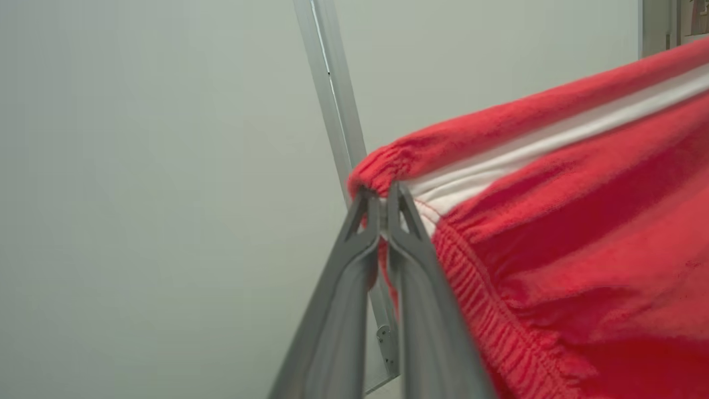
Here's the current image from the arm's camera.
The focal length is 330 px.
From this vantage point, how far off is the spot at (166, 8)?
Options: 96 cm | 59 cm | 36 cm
36 cm

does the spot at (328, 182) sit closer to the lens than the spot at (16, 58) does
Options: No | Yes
No

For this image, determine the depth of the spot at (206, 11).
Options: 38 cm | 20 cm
38 cm

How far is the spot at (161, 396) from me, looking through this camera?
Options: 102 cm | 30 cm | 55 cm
55 cm

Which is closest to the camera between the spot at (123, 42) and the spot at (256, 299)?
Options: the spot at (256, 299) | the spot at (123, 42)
the spot at (123, 42)

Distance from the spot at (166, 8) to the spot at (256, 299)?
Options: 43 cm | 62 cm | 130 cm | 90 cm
43 cm

